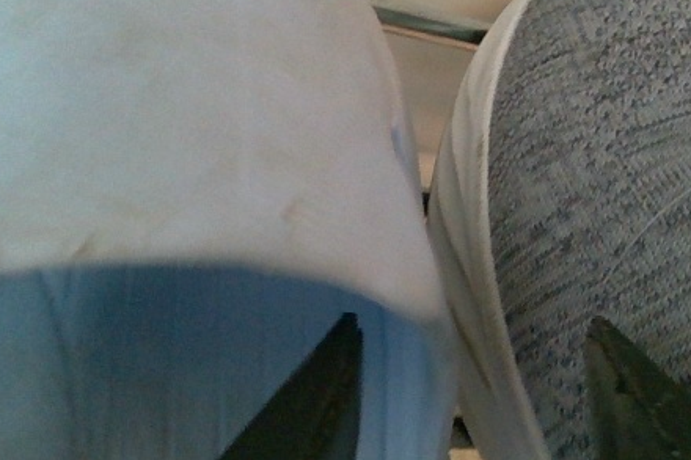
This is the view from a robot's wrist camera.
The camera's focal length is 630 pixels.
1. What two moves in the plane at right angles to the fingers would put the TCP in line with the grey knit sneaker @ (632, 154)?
right by 1.3 inches / up by 0.6 inches
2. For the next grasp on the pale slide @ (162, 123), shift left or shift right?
left
